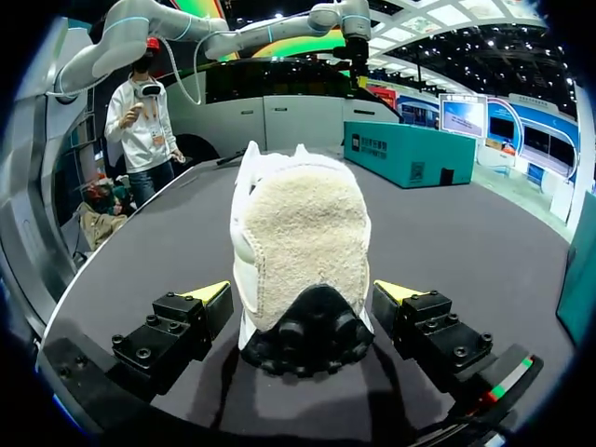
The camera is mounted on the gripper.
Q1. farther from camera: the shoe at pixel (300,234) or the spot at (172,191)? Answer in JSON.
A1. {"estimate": "spot at (172,191)"}

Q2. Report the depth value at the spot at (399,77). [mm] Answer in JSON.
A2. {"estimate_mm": 4336}

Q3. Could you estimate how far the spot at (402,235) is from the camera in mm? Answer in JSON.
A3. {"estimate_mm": 235}

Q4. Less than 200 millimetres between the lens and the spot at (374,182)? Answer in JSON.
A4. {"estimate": false}

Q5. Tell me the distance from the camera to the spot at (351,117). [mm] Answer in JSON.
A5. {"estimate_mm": 2454}

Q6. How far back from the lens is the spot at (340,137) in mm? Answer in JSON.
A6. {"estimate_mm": 2562}

